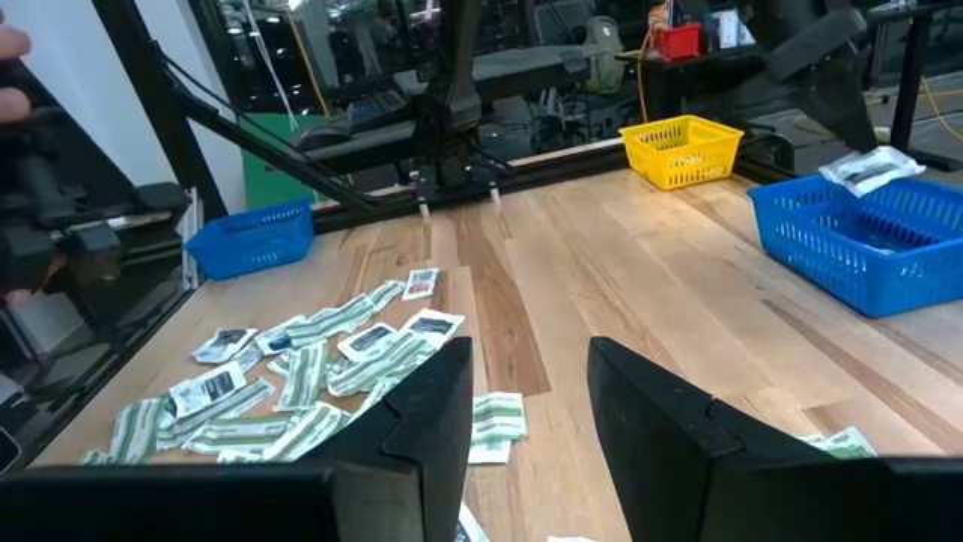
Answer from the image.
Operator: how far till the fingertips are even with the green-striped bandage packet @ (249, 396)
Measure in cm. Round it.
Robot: 24 cm.
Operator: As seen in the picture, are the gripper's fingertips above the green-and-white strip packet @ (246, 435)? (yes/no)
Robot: Yes.
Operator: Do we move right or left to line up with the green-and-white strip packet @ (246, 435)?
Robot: Left.
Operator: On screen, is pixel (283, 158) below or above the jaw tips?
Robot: Above.
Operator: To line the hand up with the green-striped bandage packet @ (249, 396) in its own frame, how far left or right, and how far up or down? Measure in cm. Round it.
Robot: 20 cm left, 18 cm down.
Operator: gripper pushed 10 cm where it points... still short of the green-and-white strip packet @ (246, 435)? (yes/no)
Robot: Yes.
